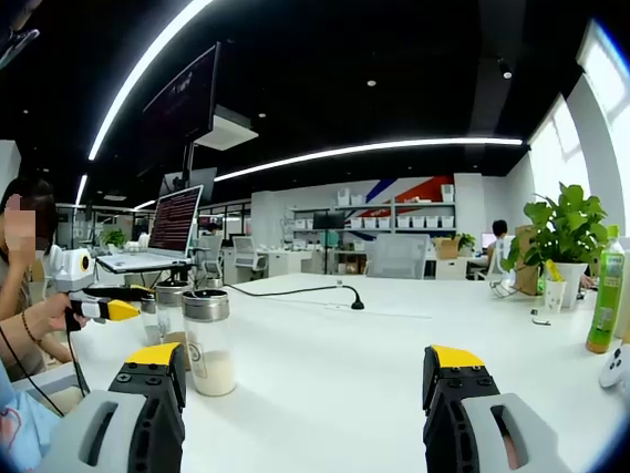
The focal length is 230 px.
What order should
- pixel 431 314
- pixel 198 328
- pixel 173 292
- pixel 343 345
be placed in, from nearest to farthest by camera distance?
1. pixel 198 328
2. pixel 173 292
3. pixel 343 345
4. pixel 431 314

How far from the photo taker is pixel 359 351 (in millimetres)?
350

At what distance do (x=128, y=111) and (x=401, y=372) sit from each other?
3.666 meters

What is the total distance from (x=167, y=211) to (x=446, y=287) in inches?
46.06

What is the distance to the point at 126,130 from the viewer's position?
2.440 metres

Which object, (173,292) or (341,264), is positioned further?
(341,264)

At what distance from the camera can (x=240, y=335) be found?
408 mm

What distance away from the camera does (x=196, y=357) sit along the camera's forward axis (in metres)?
0.205

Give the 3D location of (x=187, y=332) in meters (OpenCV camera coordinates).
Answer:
(-0.137, 0.104, 0.210)

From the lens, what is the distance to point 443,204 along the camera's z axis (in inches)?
177.63

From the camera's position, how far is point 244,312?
55.8 centimetres

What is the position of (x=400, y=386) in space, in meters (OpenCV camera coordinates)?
(0.111, 0.189, 0.238)

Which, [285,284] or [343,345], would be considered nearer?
[343,345]

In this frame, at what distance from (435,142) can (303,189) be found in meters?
3.645

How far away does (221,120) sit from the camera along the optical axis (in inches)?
104.21

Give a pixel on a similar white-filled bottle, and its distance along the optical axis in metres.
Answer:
(209,341), 0.210 metres

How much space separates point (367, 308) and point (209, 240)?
8.590 ft

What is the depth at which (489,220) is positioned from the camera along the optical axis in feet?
13.323
